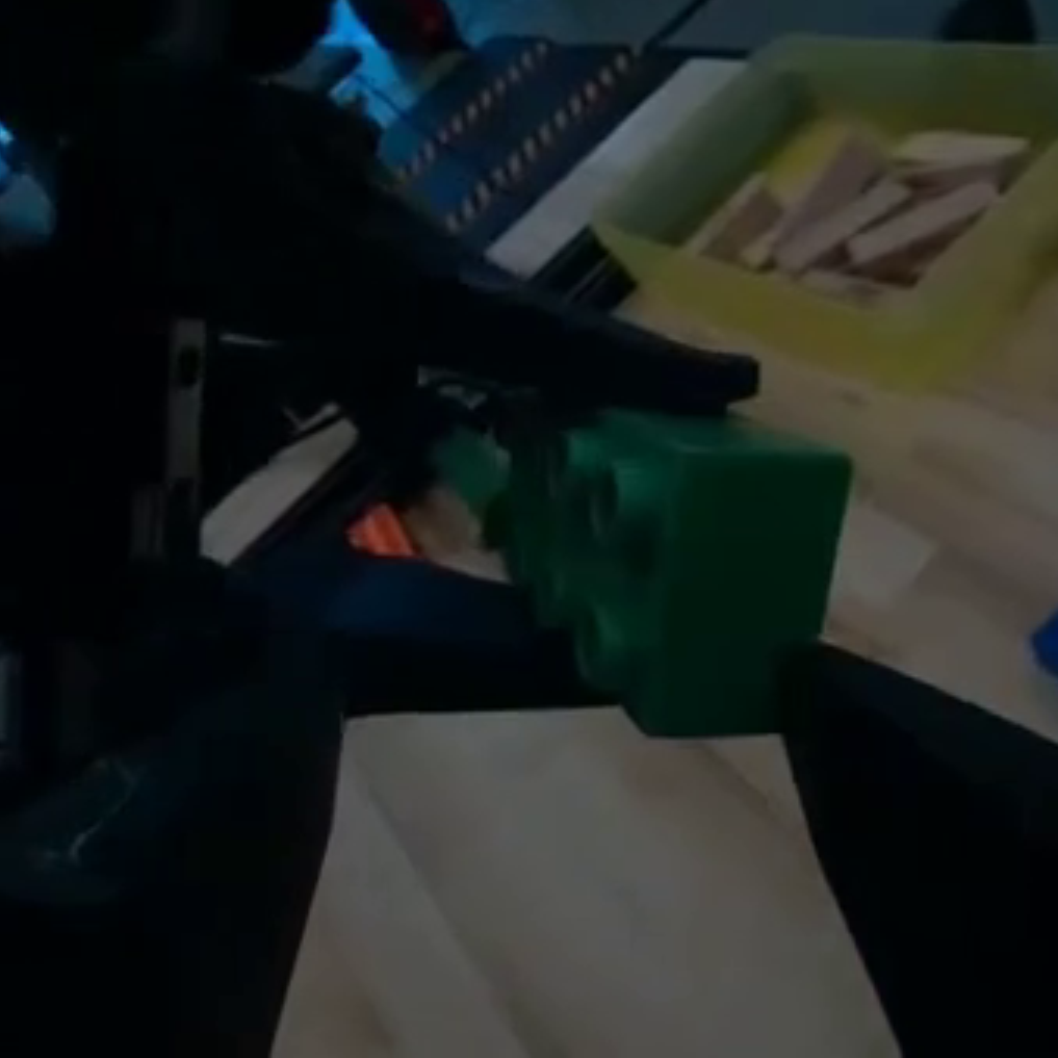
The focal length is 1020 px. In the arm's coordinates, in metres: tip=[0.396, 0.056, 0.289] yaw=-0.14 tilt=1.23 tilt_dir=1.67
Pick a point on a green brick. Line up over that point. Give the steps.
Green brick: pixel (672, 560)
Spot straight below the gripper: (615, 713)
Offset right in the picture ≈ 0.014 m
Offset up in the picture ≈ 0.007 m
Picture right, in the arm's axes = (cos(yaw), sin(yaw)) = (cos(-0.14), sin(-0.14)) = (0.990, -0.140)
Picture up, in the arm's axes = (-sin(yaw), cos(yaw)) = (0.140, 0.990)
Move = offset right × picture right + offset up × picture up = 0.014 × (0.990, -0.140) + 0.007 × (0.140, 0.990) = (0.015, 0.005) m
Goal = tip + move = (0.396, 0.056) + (0.015, 0.005) = (0.411, 0.061) m
Distance to move = √(0.015² + 0.005²) = 0.016 m
Lined up before moving (within 0.02 m)? 0.016 < 0.02, so yes
